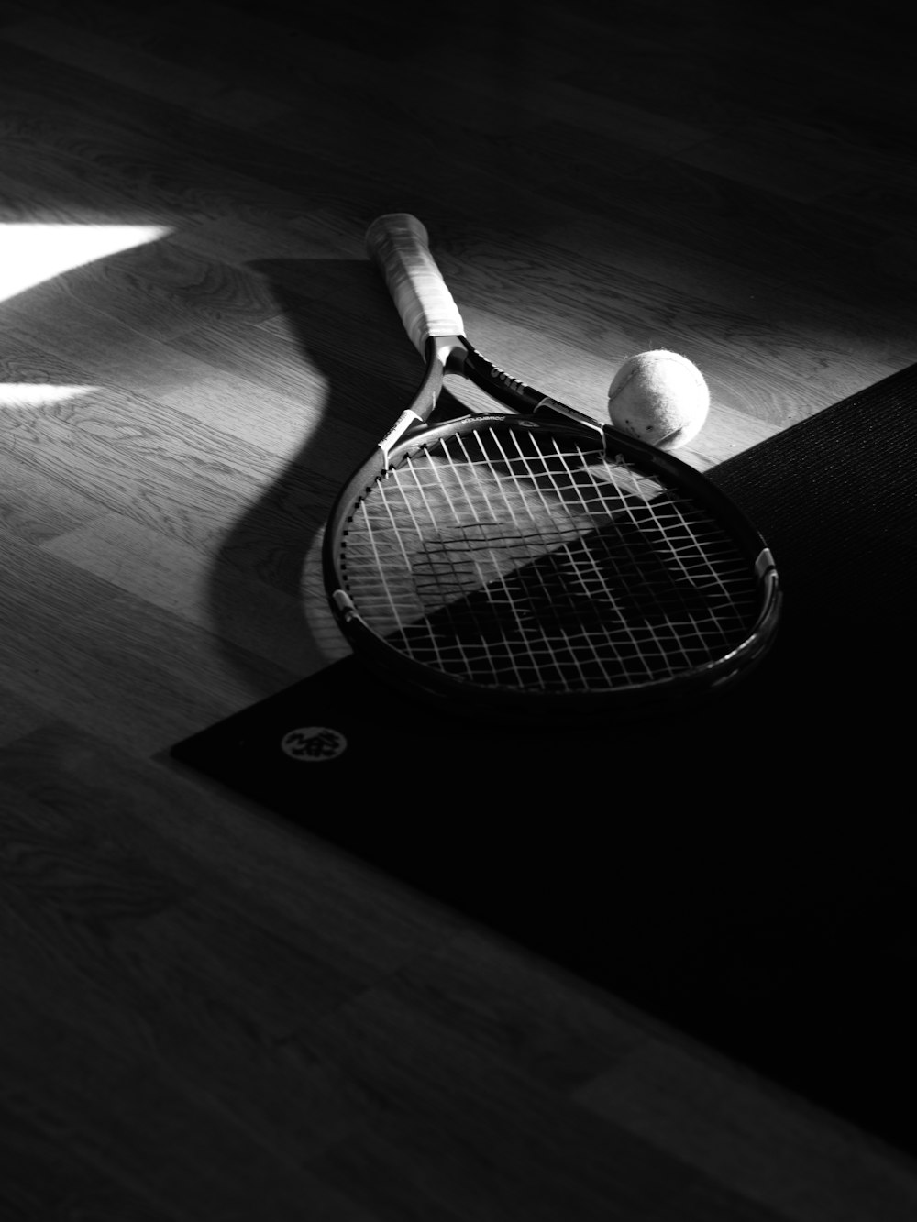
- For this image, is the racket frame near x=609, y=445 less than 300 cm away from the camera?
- yes
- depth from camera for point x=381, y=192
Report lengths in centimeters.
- about 218.2 cm
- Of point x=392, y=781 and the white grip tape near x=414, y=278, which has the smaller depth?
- point x=392, y=781
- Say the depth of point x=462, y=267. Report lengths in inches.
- about 80.8 in
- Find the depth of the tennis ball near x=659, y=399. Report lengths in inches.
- about 68.6 in
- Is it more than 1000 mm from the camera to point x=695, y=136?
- yes
